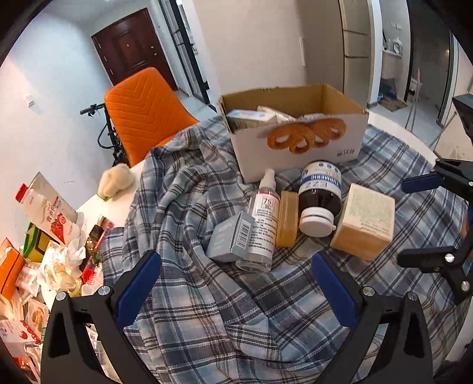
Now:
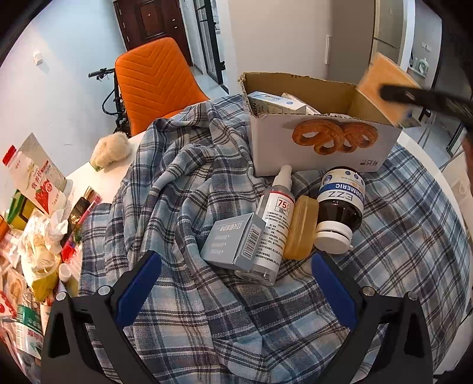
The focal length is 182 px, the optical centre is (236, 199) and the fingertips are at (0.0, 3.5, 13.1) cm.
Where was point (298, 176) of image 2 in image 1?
[281, 177]
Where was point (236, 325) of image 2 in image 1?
[243, 310]
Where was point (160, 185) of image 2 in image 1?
[165, 203]
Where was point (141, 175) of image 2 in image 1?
[147, 198]
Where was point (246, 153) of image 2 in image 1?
[234, 165]
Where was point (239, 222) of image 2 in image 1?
[232, 220]
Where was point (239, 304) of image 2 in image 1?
[243, 291]
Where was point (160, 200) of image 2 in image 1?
[166, 216]
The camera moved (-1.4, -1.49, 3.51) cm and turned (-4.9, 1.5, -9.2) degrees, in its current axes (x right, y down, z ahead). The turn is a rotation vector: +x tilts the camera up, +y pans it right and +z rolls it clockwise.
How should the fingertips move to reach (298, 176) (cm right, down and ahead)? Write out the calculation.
In image 1: (281, 177)
Lens distortion: too large to triangulate
Depth ≈ 21.5 cm
Right of the camera ≈ 7.7 cm
Down from the camera ≈ -2.8 cm
From the fingertips = (right, down, depth) − fingertips = (7.7, -2.8, 21.5) − (0.0, 3.5, 13.1) = (7.7, -6.3, 8.4) cm
Would the fingertips close on that exact spot? no
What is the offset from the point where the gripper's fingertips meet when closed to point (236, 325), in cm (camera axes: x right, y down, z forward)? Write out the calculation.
In image 1: (243, 310)
Lens distortion: too large to triangulate
Depth ≈ 13.7 cm
Right of the camera ≈ 0.0 cm
Down from the camera ≈ 11.5 cm
From the fingertips = (right, down, depth) − fingertips = (0.0, 11.5, 13.7) − (0.0, 3.5, 13.1) = (0.0, 8.0, 0.6) cm
Would the fingertips close on that exact spot? no
